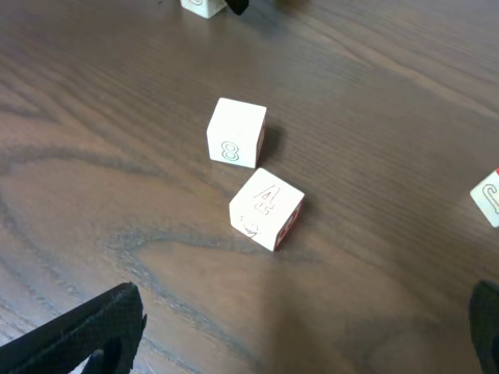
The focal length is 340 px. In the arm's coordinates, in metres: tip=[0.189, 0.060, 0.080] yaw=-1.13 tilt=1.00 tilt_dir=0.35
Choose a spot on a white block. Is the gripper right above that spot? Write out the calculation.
White block: at (265, 206)
Spot straight below the gripper: (276, 348)
Offset right in the image ≈ -0.011 m
Offset up in the image ≈ 0.063 m
Image right, in the arm's axes = (cos(yaw), sin(yaw)) = (cos(-1.13), sin(-1.13)) = (0.427, -0.904)
Image up, in the arm's axes = (-sin(yaw), cos(yaw)) = (0.904, 0.427)
Move = offset right × image right + offset up × image up = -0.011 × (0.427, -0.904) + 0.063 × (0.904, 0.427) = (0.052, 0.037) m
New position = tip + move = (0.189, 0.060) + (0.052, 0.037) = (0.241, 0.097) m
Length of the move = √(0.052² + 0.037²) = 0.064 m
Lined up (within 0.02 m)? 0.064 ≥ 0.02, so no
